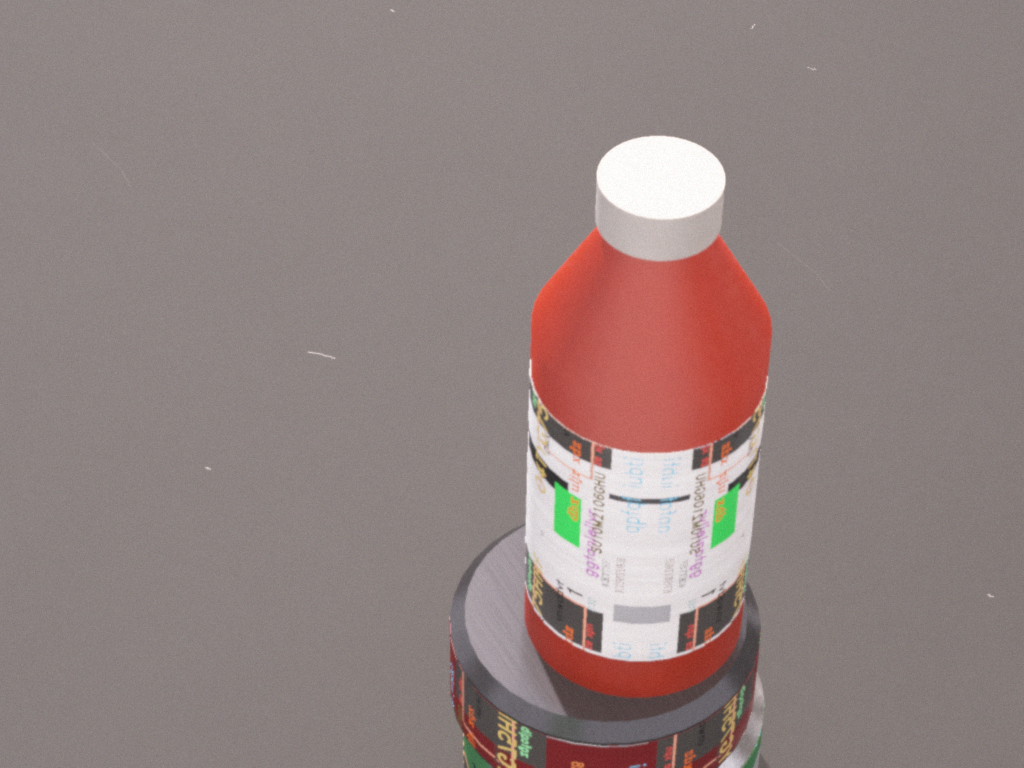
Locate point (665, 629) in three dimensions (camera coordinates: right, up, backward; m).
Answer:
(0.040, -0.063, -0.731)

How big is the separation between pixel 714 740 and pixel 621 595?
6.3 centimetres

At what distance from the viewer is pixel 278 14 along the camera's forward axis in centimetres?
107.9

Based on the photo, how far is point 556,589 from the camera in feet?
2.406

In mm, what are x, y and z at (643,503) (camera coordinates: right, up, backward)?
(32, -29, -697)

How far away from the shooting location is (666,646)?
736mm

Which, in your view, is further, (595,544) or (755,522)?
(755,522)

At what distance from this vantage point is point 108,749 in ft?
2.701

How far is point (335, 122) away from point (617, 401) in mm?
381

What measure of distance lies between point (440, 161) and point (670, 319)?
0.360 meters

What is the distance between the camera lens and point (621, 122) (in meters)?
1.034

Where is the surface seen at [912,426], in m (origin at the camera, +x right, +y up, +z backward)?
(0.131, -0.014, -0.923)

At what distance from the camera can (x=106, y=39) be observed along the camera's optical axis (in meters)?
1.066

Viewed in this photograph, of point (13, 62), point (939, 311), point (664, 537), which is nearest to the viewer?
point (664, 537)

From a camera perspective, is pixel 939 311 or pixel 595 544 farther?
pixel 939 311

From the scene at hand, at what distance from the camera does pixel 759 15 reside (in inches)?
42.60

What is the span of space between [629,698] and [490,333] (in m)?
0.230

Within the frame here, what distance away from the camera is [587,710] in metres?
0.746

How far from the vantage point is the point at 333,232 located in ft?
3.243

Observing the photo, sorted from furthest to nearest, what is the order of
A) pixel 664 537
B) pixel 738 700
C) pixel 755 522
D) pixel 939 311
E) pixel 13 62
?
pixel 13 62, pixel 939 311, pixel 755 522, pixel 738 700, pixel 664 537

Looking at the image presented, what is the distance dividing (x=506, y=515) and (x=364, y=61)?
0.238m

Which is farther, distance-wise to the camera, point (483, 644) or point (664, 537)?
point (483, 644)

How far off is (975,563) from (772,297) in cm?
13.4
